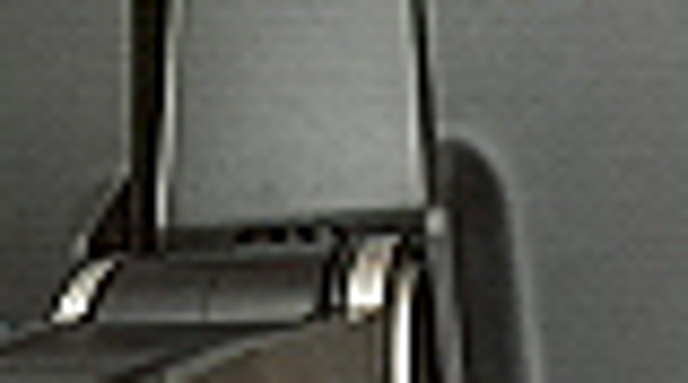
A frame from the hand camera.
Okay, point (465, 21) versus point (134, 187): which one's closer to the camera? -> The nearer one is point (465, 21).
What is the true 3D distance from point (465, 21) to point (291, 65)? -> About 12.0 centimeters.
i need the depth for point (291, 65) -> 49.0 centimeters or so.
